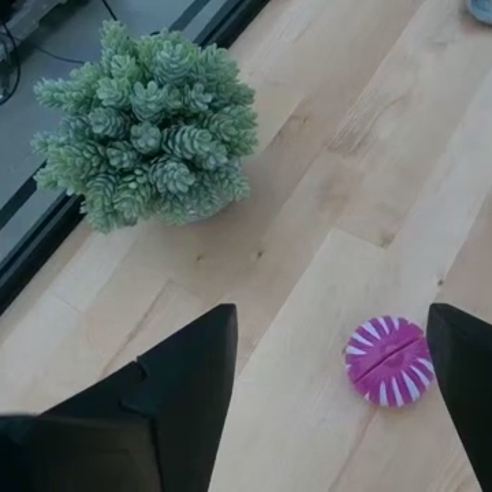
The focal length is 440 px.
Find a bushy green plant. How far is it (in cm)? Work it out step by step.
Location: (145, 149)
Endpoints: (58, 129), (255, 118)
Apparent span = sqrt((255 - 58)^2 + (129 - 118)^2) = 197 px
Real span: about 12.5 cm
Depth = focal length * real span / apparent span = 440 * 12.5 / 197 = 27.9 cm
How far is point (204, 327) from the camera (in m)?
0.090
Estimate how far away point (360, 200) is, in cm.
35.6
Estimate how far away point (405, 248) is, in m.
0.331
